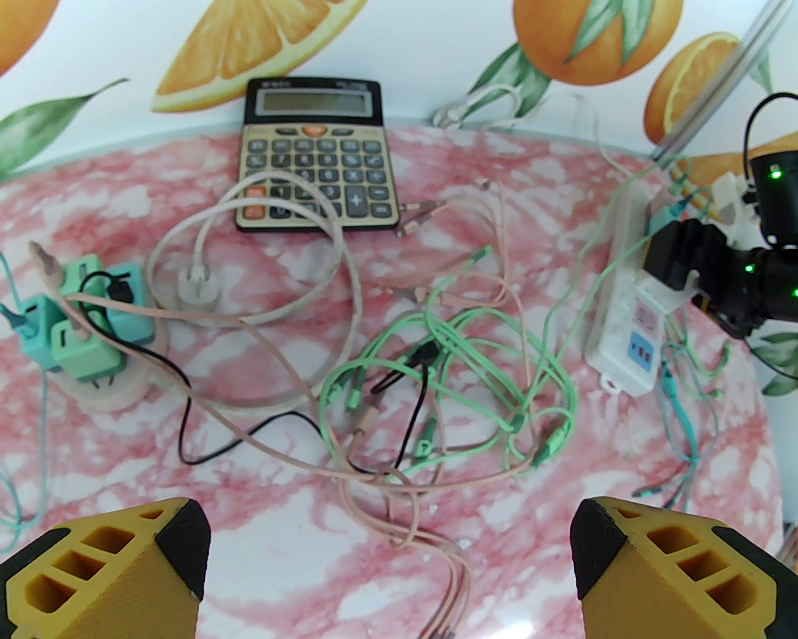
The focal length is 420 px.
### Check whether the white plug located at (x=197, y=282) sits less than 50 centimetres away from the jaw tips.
Yes

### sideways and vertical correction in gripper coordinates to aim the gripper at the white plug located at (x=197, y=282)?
12.8 centimetres left, 2.6 centimetres down

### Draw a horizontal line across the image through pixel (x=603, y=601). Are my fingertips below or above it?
Above

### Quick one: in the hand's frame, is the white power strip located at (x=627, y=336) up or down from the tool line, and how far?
8.9 centimetres down

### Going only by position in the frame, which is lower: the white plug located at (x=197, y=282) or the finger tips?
The finger tips

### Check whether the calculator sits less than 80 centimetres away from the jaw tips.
Yes

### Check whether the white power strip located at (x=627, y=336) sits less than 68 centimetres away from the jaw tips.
Yes

